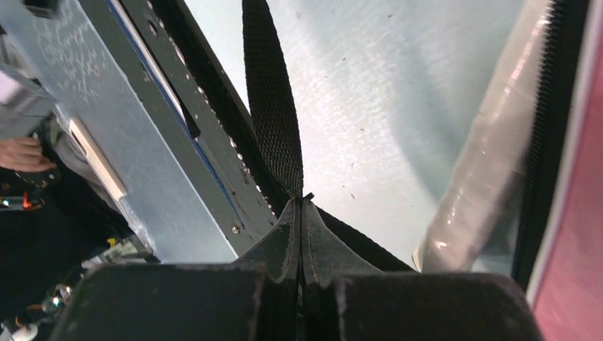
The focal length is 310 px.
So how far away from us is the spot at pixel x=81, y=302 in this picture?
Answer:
1.2 inches
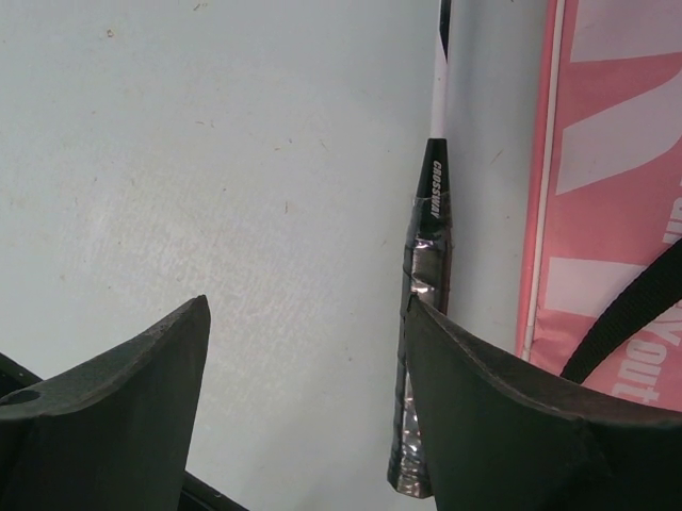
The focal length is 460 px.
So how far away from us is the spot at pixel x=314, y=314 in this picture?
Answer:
11.0 inches
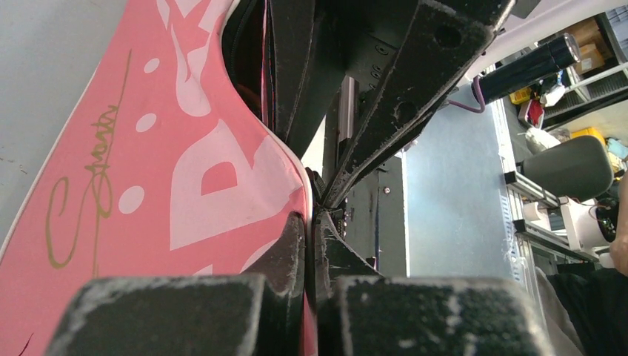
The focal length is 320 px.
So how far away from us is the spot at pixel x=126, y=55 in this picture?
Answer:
11.7 inches
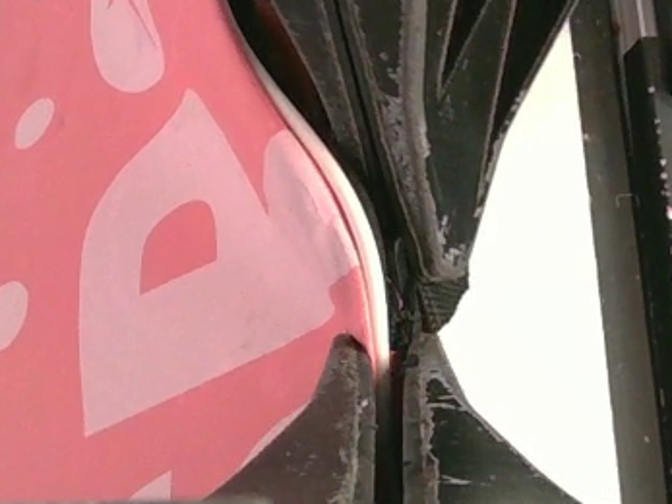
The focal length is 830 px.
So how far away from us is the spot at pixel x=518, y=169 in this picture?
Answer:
15.1 inches
